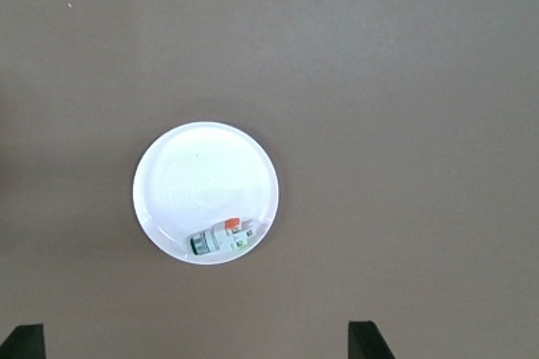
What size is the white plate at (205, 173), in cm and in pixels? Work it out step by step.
Actual size ~ 18.3 cm
Edge pixels: (133, 193), (277, 193)
Apparent size = 277 - 133 = 144 px
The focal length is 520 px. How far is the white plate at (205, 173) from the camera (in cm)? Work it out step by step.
Distance from the camera = focal length * actual size / apparent size = 520 * 18.3 / 144 = 66.1 cm
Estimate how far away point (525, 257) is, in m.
0.676
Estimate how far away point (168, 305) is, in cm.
69.1
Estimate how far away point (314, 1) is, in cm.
63.9
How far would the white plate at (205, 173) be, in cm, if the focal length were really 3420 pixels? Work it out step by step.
Distance from the camera = focal length * actual size / apparent size = 3420 * 18.3 / 144 = 434.6 cm
